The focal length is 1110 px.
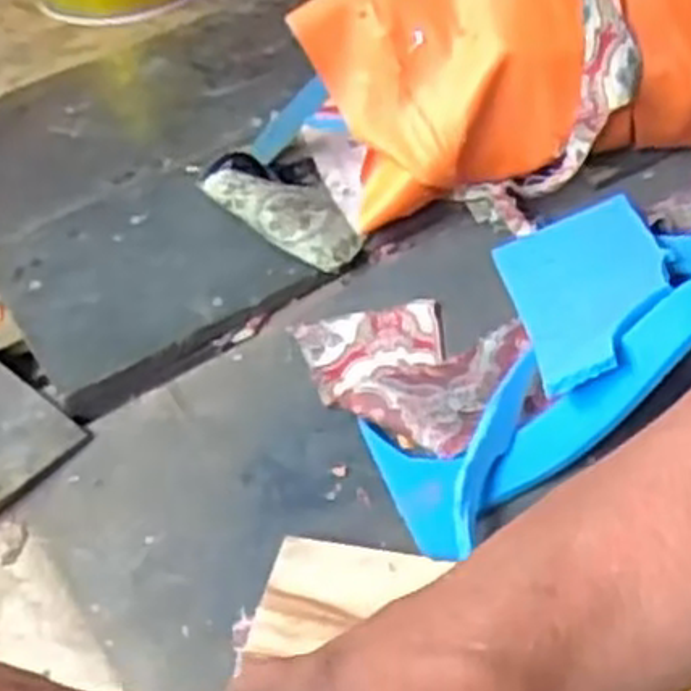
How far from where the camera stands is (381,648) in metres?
0.27

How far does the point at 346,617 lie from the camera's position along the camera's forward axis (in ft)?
3.01

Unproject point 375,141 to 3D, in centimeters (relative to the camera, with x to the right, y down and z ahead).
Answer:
(3.1, -20.0, 112.0)

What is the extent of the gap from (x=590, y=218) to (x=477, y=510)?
1.147 ft

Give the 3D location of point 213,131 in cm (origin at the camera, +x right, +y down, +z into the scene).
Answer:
(-16.4, -27.1, 147.6)

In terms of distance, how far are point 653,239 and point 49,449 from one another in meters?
0.62

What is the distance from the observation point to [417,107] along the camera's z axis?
111.0 cm

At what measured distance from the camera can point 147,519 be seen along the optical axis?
104.6 centimetres

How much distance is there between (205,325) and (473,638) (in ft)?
3.04

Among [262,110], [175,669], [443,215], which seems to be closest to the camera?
[175,669]

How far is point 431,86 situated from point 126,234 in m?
0.42

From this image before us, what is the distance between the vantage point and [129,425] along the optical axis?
1.13m

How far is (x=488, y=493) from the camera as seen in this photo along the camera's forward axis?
968 mm

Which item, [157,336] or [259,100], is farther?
[259,100]

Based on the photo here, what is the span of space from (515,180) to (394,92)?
157 millimetres

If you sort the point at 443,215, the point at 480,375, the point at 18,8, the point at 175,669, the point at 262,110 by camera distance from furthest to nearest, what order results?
1. the point at 18,8
2. the point at 262,110
3. the point at 443,215
4. the point at 480,375
5. the point at 175,669

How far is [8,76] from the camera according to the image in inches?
65.56

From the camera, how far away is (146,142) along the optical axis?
1.47 meters

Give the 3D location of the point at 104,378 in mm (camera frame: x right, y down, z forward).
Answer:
(-240, 35, 1164)

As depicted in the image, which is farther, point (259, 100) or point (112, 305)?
point (259, 100)

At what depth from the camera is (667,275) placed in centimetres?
101.4

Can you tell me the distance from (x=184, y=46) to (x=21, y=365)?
58.9 centimetres

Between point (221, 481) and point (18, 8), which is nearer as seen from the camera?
point (221, 481)
